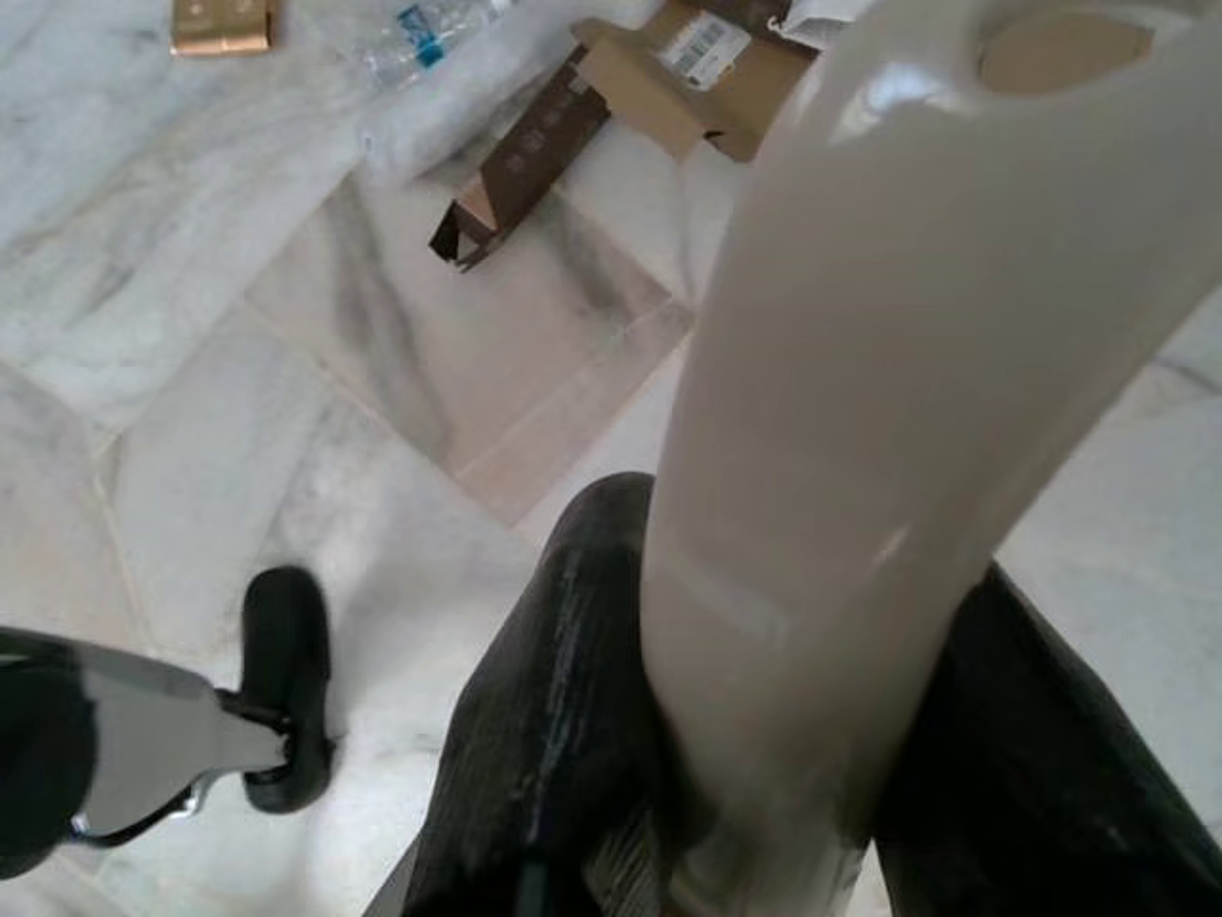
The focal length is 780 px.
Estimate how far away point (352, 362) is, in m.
0.694
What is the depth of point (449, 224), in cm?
66.6
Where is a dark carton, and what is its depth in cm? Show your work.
Position in the image: (514, 170)
Edges: (499, 141), (552, 185)
Size in pixels = sqrt((552 - 499)**2 + (185 - 141)**2) = 69 px
True size ~ 5.6 cm
Distance = focal length * true size / size in pixels = 780 * 5.6 / 69 = 63.3 cm
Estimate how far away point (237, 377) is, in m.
0.702
